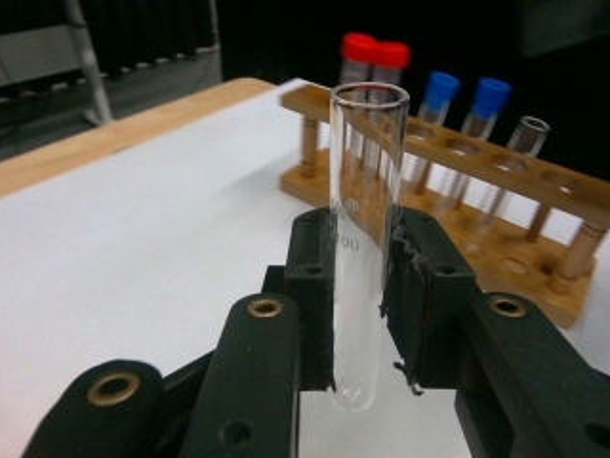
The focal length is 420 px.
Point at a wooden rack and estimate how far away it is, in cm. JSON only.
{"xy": [528, 266], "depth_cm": 28.3}
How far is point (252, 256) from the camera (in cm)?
29.5
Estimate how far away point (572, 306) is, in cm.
25.6
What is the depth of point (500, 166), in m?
0.244
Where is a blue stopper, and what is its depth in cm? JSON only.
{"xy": [494, 90], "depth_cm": 23.6}
